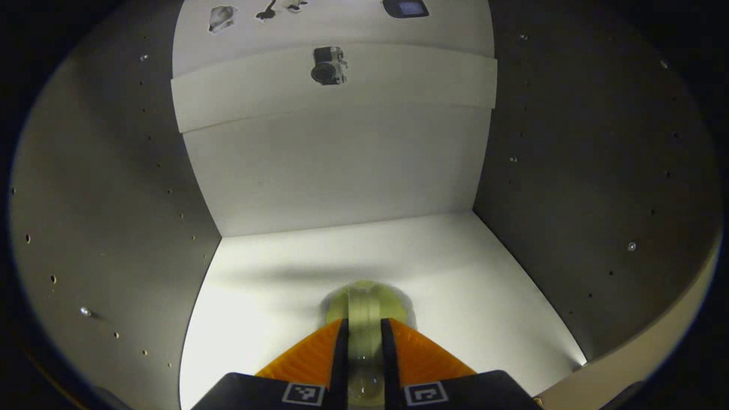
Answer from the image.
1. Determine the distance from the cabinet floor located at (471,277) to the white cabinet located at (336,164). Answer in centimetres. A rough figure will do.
20
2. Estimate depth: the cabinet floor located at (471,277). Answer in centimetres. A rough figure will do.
21
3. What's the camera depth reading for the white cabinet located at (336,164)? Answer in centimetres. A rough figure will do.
26
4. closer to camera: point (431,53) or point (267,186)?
point (431,53)
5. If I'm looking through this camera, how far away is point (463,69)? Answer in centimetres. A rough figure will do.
21
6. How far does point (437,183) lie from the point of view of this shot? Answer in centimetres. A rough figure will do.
29
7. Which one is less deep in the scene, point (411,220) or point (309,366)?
point (309,366)
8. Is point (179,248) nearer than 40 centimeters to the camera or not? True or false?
True.
